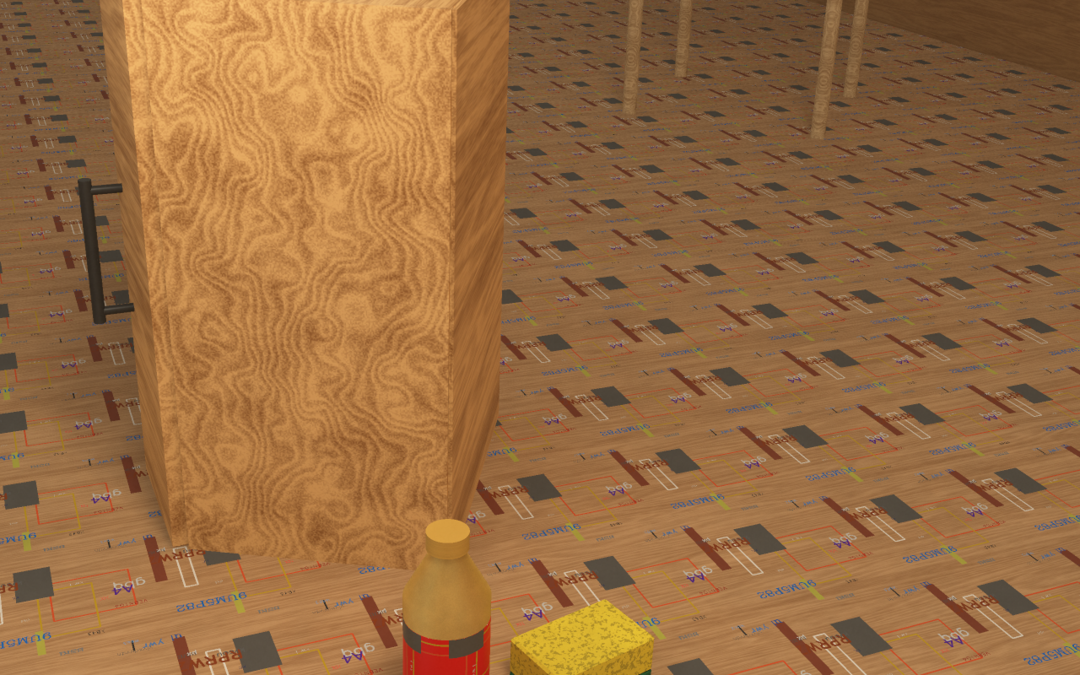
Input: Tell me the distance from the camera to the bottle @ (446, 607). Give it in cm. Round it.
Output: Close to 87 cm.
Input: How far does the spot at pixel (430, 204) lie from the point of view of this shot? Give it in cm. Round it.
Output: I'd estimate 99 cm.
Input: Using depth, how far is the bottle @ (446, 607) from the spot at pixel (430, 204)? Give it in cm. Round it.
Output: Around 31 cm, point to point.
